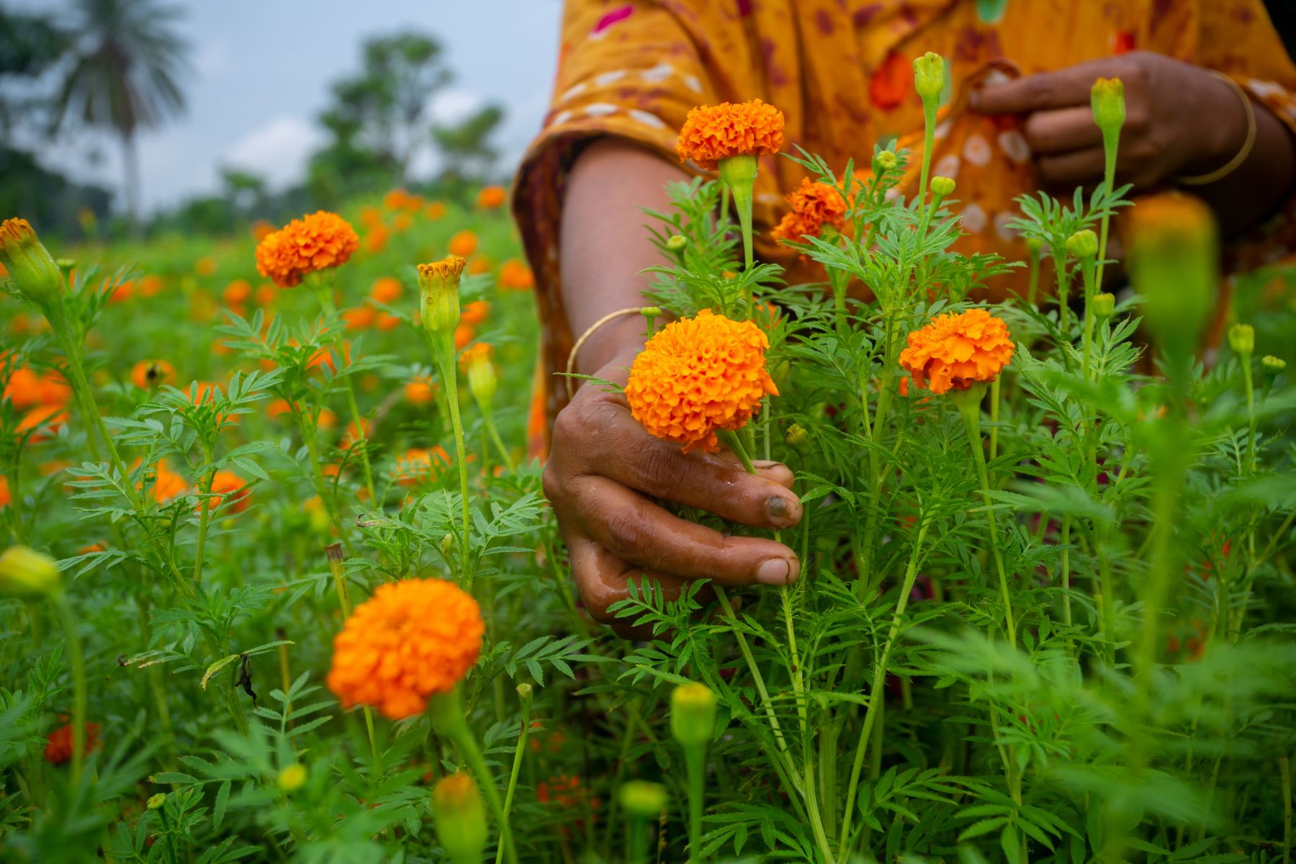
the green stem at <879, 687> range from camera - 14.5 in
